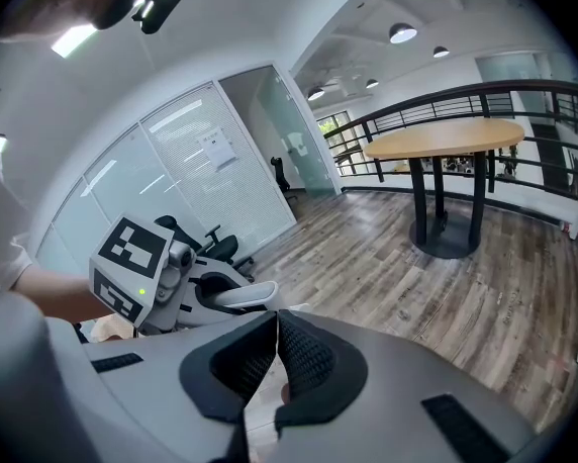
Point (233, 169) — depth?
roughly 1.81 m
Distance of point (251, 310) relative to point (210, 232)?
roughly 1.83 m
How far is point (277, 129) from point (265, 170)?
roughly 1.39 m
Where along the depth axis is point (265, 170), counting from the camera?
roughly 1.97 m
